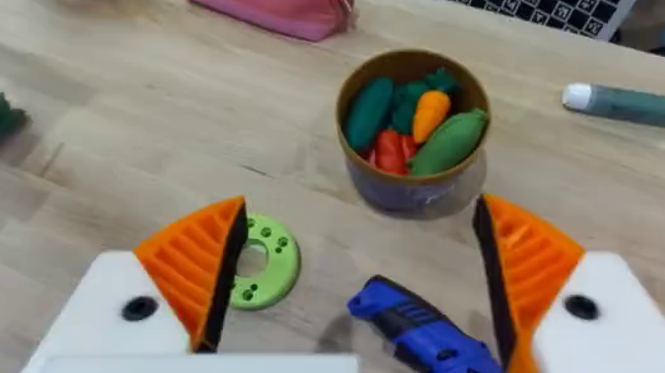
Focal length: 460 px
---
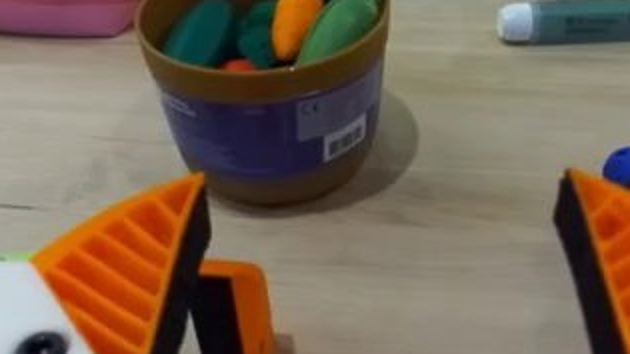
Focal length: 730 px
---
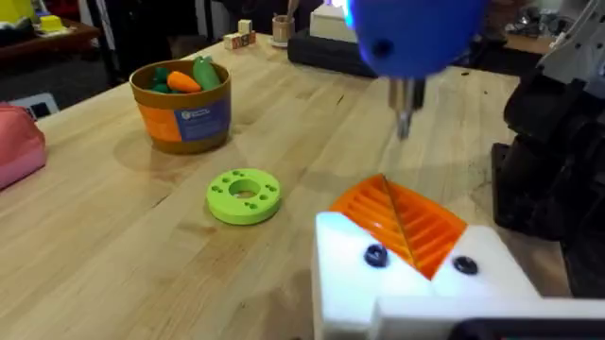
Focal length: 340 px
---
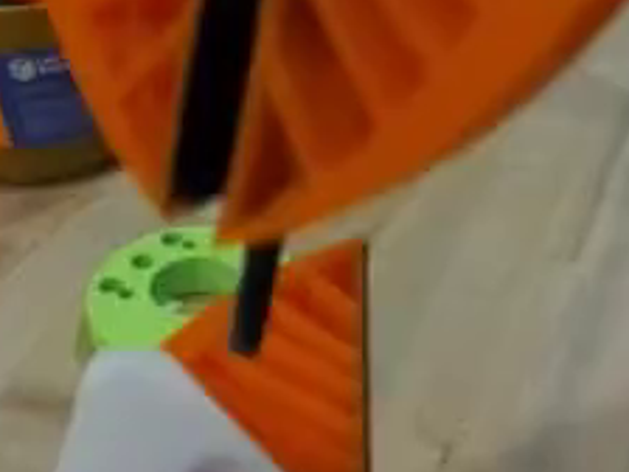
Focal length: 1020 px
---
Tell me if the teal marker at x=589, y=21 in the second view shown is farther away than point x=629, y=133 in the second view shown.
yes
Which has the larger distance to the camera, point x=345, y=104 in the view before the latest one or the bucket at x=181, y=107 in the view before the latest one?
point x=345, y=104 in the view before the latest one
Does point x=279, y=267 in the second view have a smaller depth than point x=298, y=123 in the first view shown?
yes
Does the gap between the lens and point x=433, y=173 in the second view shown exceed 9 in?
yes
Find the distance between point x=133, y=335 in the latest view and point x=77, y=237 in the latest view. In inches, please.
roughly 4.1 in
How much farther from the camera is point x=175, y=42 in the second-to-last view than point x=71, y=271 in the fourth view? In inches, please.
77.1 in
